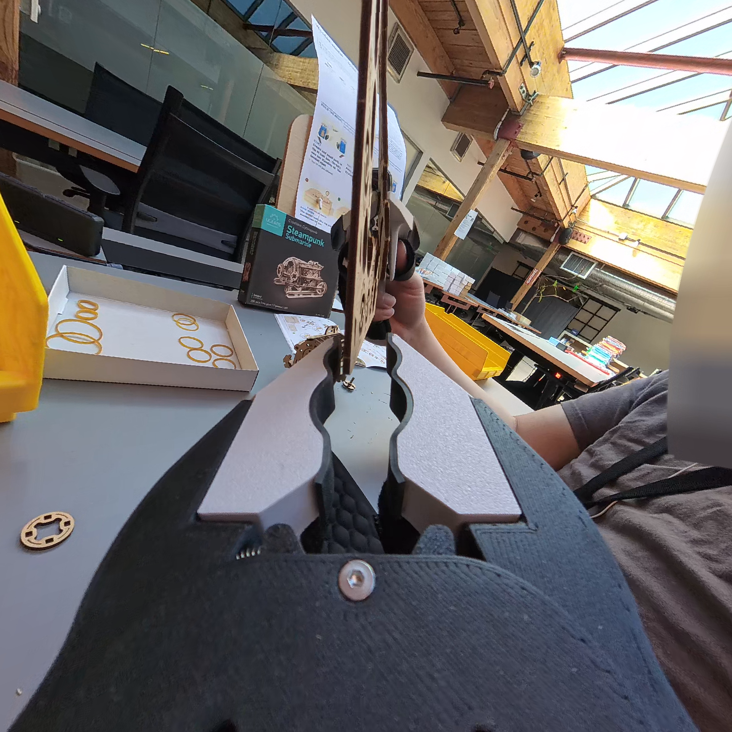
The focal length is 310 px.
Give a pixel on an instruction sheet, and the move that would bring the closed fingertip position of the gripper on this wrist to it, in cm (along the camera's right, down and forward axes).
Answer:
(336,119), offset (-5.8, -48.1, 46.3)

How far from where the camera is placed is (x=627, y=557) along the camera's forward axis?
0.774 feet

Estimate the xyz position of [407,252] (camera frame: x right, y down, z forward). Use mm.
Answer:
(39, -105, 287)

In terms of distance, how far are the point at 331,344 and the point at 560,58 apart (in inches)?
252.74

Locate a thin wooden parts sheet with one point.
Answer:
(368, 158)

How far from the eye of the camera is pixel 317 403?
9.6cm

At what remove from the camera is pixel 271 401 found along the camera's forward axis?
3.72 inches

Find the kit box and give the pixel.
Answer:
(289, 265)

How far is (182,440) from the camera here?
10.70 inches

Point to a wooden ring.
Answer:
[47, 530]

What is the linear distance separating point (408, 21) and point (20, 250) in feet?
18.70

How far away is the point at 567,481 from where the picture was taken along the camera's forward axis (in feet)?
1.15

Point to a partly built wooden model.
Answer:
(313, 348)

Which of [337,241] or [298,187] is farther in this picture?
[298,187]

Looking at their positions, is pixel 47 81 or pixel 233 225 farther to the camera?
pixel 47 81

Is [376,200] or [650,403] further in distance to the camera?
[650,403]

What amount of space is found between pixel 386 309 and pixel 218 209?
1.33 meters

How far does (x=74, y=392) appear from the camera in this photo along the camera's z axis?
0.26m

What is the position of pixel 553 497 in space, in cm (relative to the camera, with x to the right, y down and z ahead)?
(4.0, 2.9, 6.7)

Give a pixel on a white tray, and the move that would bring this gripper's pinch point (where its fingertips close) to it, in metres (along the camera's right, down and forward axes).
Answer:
[150,374], offset (-0.207, 0.023, 0.144)

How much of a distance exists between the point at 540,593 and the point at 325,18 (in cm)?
510.6

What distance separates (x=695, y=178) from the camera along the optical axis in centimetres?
330.7

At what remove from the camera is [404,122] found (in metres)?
4.71
